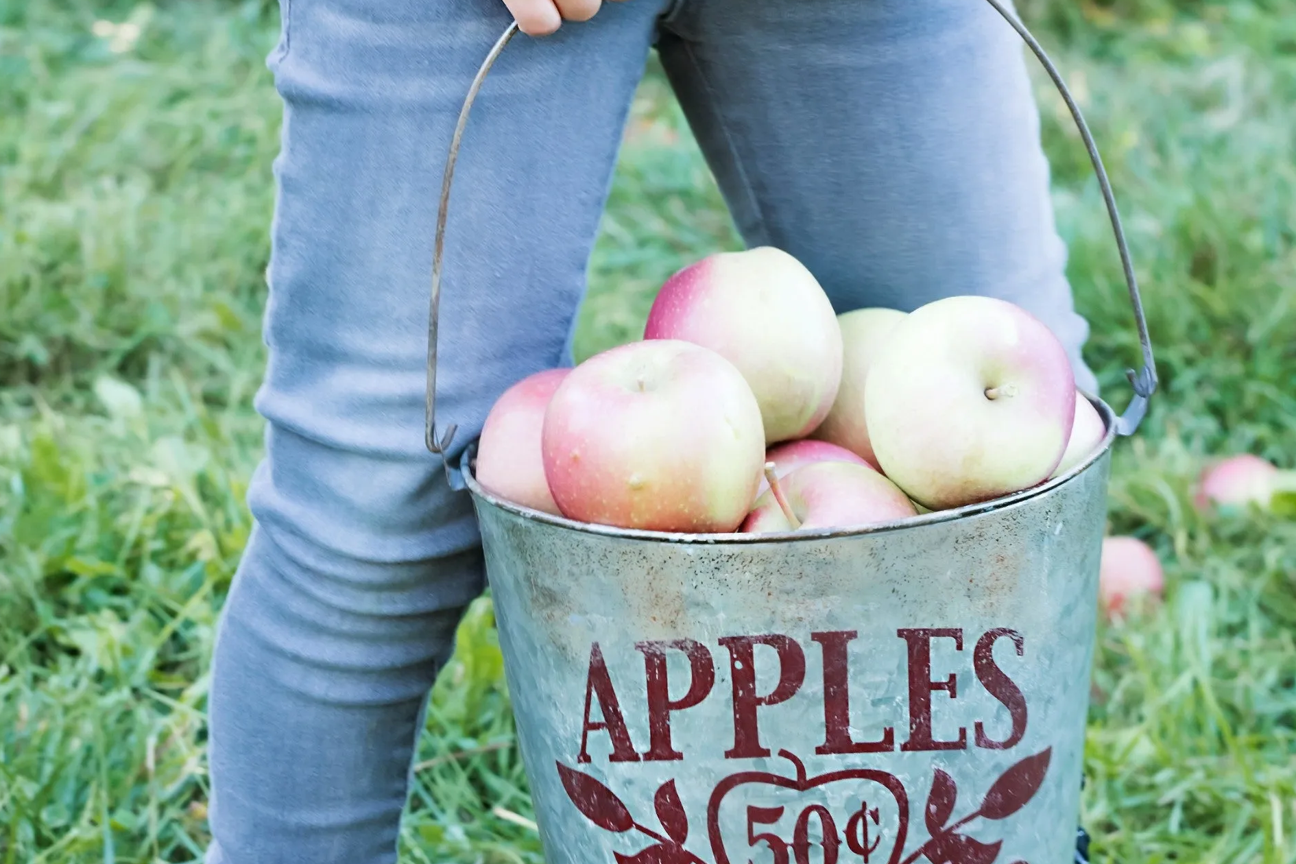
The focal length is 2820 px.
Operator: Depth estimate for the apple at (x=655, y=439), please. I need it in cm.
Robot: 96.2 cm
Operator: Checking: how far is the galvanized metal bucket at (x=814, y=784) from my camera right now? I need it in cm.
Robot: 97.8 cm
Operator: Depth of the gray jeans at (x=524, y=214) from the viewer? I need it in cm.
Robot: 102.1 cm
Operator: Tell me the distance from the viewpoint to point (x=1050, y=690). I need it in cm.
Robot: 100.8 cm
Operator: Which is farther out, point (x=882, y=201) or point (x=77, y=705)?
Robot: Point (x=77, y=705)
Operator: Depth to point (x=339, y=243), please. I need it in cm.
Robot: 100.9 cm
